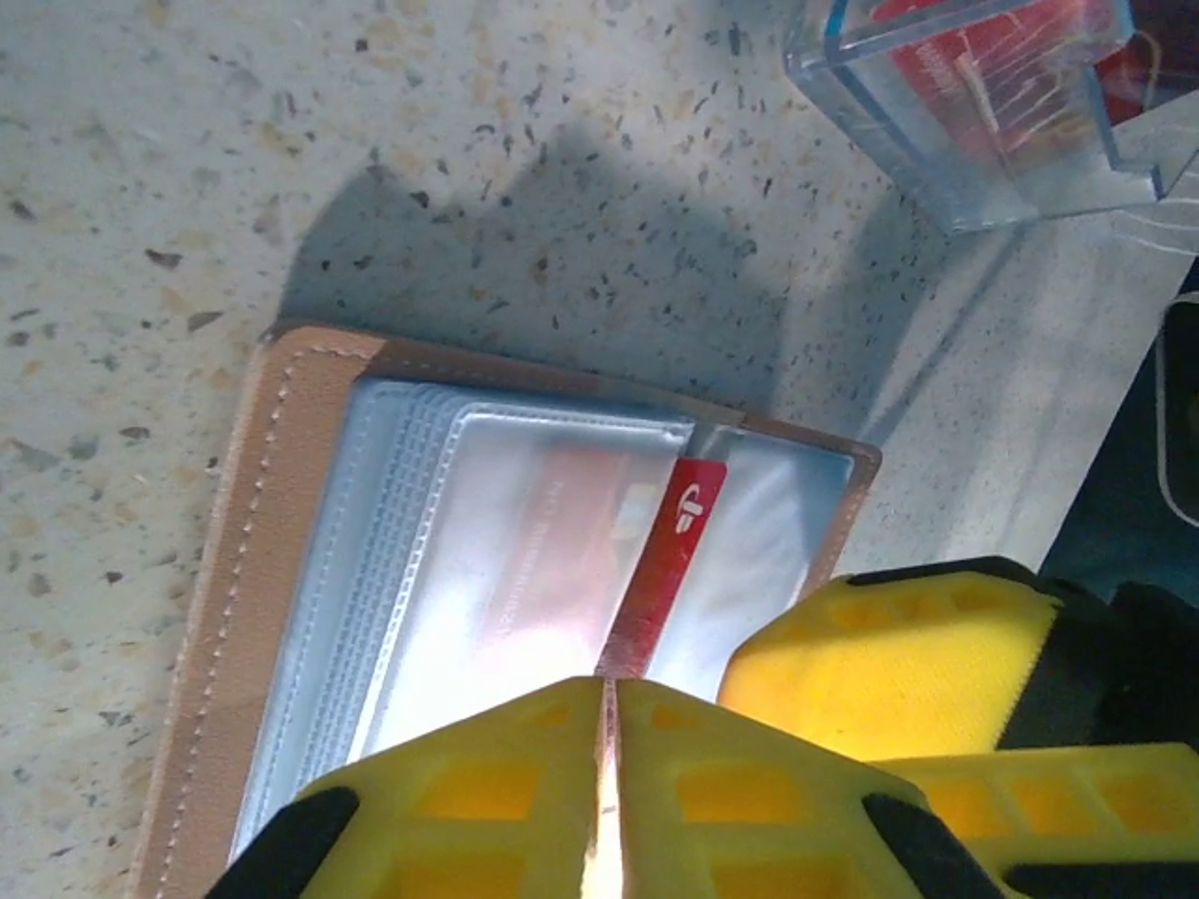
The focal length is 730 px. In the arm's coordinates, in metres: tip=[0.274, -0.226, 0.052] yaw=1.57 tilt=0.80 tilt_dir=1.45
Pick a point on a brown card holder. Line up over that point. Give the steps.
Brown card holder: pixel (306, 366)
Where the gripper would land: (479, 607)
Offset right in the picture: about -0.013 m
Offset up in the picture: about 0.041 m
Picture right, in the arm's axes = (cos(yaw), sin(yaw)) = (cos(1.57), sin(1.57)) = (0.001, 1.000)
Picture up, in the arm's axes = (-sin(yaw), cos(yaw)) = (-1.000, 0.001)
Move = offset right * picture right + offset up * picture up = -0.013 * (0.001, 1.000) + 0.041 * (-1.000, 0.001) = (-0.041, -0.013) m
Goal = tip + move = (0.274, -0.226) + (-0.041, -0.013) = (0.233, -0.239) m
Length of the move = sqrt((-0.041)^2 + (-0.013)^2) = 0.043 m
Lined up before the move (within 0.02 m)? 0.043 >= 0.02, so no
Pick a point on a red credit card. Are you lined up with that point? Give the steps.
Red credit card: pixel (697, 478)
Where the gripper would land: (479, 607)
Offset right in the picture: about 0.052 m
Offset up in the picture: about -0.002 m
Picture right, in the arm's axes = (cos(yaw), sin(yaw)) = (cos(1.57), sin(1.57)) = (0.001, 1.000)
Picture up, in the arm's axes = (-sin(yaw), cos(yaw)) = (-1.000, 0.001)
Move = offset right * picture right + offset up * picture up = 0.052 * (0.001, 1.000) + (-0.002) * (-1.000, 0.001) = (0.002, 0.052) m
Goal = tip + move = (0.274, -0.226) + (0.002, 0.052) = (0.276, -0.174) m
Length of the move = sqrt(0.002^2 + 0.052^2) = 0.052 m
Lined up (within 0.02 m)? 0.052 >= 0.02, so no
